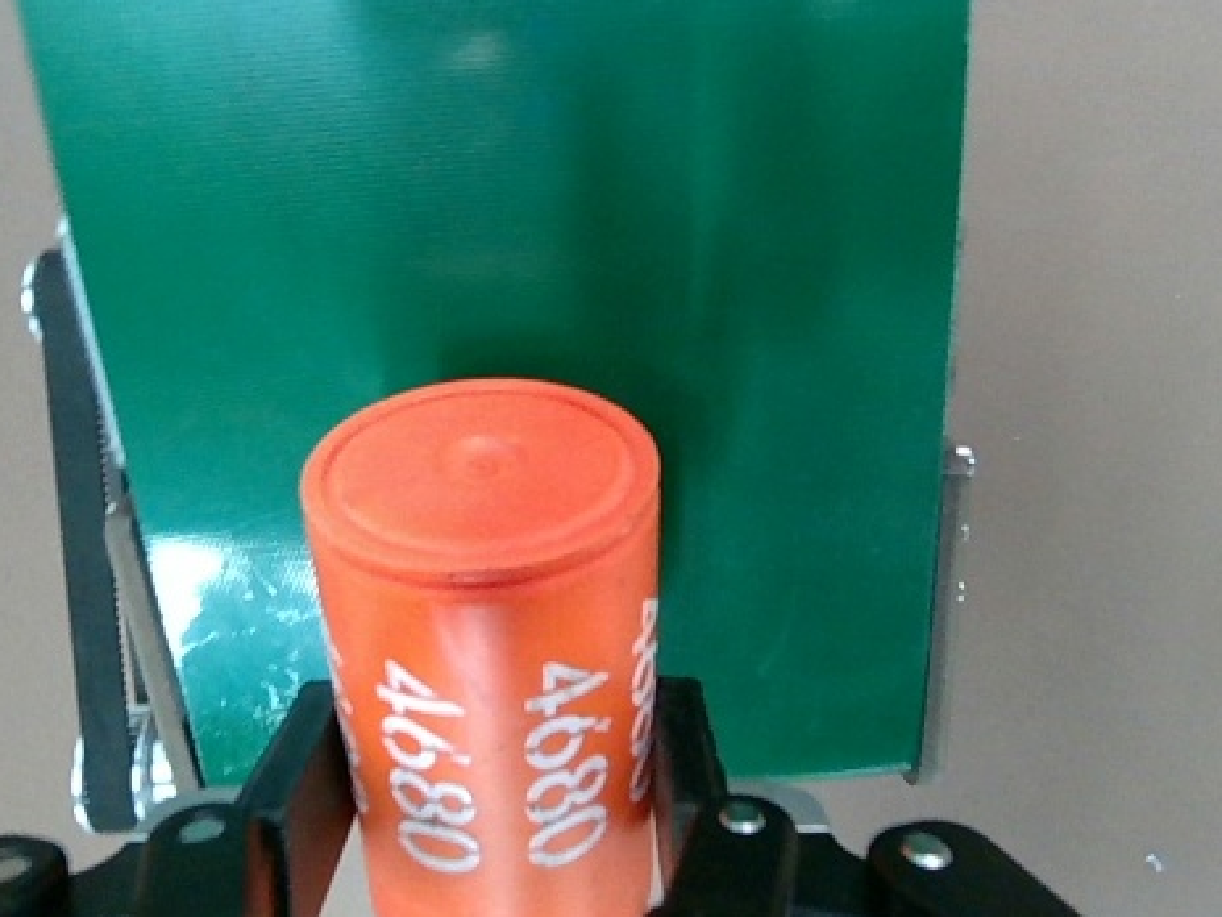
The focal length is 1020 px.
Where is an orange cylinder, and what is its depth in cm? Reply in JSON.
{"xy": [480, 509], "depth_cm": 12.0}
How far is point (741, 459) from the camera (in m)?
0.183
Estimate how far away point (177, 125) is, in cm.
16.3
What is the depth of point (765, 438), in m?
0.181
